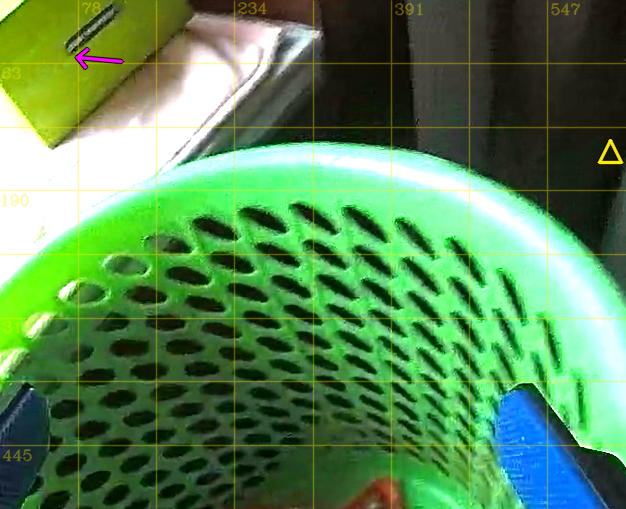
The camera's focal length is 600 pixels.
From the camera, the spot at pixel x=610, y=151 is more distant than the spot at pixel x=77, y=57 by 14 inches.
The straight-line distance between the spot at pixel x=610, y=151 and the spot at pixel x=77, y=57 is 25 inches.
